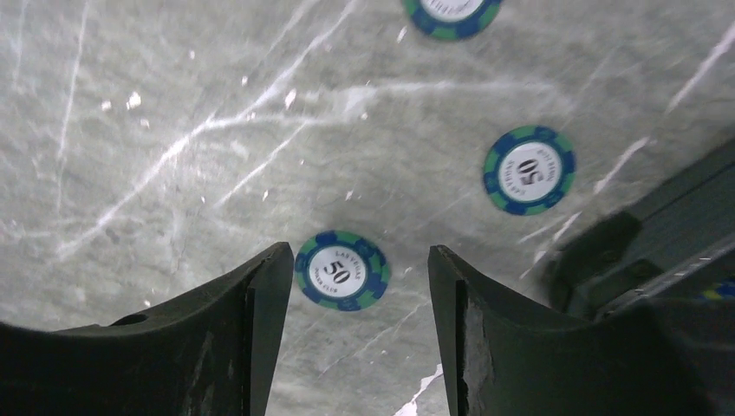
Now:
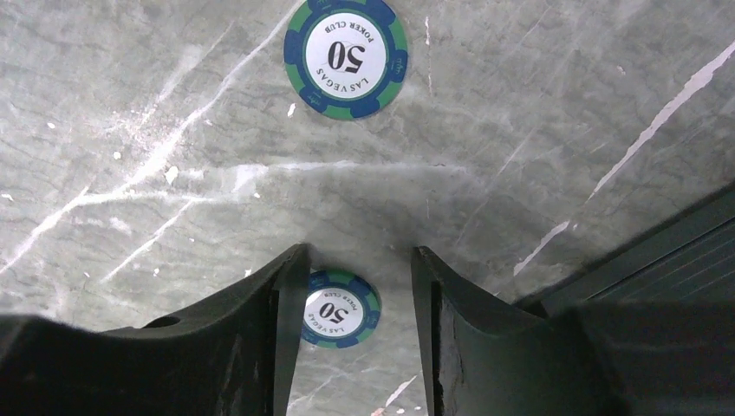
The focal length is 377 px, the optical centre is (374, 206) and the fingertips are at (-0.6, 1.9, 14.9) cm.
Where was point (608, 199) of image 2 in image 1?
[684, 114]
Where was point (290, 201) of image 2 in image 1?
[394, 121]
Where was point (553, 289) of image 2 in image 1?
[632, 208]
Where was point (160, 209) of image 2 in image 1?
[276, 132]
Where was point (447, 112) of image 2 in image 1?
[538, 32]
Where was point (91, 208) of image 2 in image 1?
[215, 132]
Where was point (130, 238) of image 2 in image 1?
[246, 161]
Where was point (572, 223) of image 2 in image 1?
[651, 139]
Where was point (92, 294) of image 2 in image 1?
[205, 219]
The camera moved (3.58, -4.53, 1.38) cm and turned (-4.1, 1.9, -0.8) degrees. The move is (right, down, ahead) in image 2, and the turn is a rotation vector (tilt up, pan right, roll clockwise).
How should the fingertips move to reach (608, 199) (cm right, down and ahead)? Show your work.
Same point in image 1: (684, 114)
Lens distortion: small
With the camera's turn undone = (684, 114) rotated by (4.1, -1.9, 0.8) degrees = (671, 92)
Parallax in y = 92 - 199 = -107 px
Pixels from centre = 92 - 206 = -114 px
Depth = (focal length * move down - pixels from centre * move ahead) / parallax = (377 * (-4.53) - (-114) * 1.38) / (-107) = (-1707.81 - (-157.32)) / (-107) = -1550.49 / (-107) = 14.5 cm
Right of the camera = (x - centre x) * depth / focal length = (608 - 374) * 14.5 / 377 = 9.0 cm
Down from the camera = (y - centre y) * depth / focal length = (199 - 206) * 14.5 / 377 = -0.3 cm
Offset = (right, down, depth) - fingertips = (9.0, -0.3, 14.5) - (-0.6, 1.9, 14.9) = (9.6, -2.2, -0.4) cm
Would the fingertips close on that exact spot? no
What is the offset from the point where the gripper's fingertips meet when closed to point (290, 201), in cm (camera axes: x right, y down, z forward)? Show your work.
Same point in image 1: (394, 121)
Lens distortion: small
With the camera's turn undone = (394, 121) rotated by (4.1, -1.9, 0.8) degrees = (383, 92)
Parallax in y = 92 - 201 = -109 px
Pixels from centre = 92 - 206 = -114 px
Depth = (focal length * move down - pixels from centre * move ahead) / parallax = (377 * (-4.53) - (-114) * 1.38) / (-109) = (-1707.81 - (-157.32)) / (-109) = -1550.49 / (-109) = 14.2 cm
Right of the camera = (x - centre x) * depth / focal length = (290 - 374) * 14.2 / 377 = -3.2 cm
Down from the camera = (y - centre y) * depth / focal length = (201 - 206) * 14.2 / 377 = -0.2 cm
Offset = (right, down, depth) - fingertips = (-3.2, -0.2, 14.2) - (-0.6, 1.9, 14.9) = (-2.6, -2.1, -0.7) cm
Would the fingertips close on that exact spot? no
